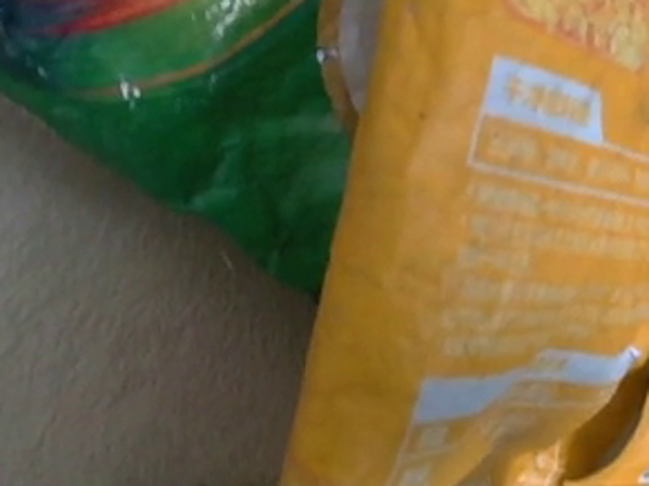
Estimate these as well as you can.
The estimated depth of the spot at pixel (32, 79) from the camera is 8 centimeters.
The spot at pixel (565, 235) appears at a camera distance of 8 centimeters.
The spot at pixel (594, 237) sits 8 centimeters from the camera.
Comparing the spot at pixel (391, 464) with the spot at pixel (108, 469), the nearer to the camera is the spot at pixel (391, 464).
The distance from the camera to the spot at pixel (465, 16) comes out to 7 centimeters.
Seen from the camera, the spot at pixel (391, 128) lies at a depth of 7 centimeters.
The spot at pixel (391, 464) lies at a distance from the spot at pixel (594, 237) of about 3 centimeters.
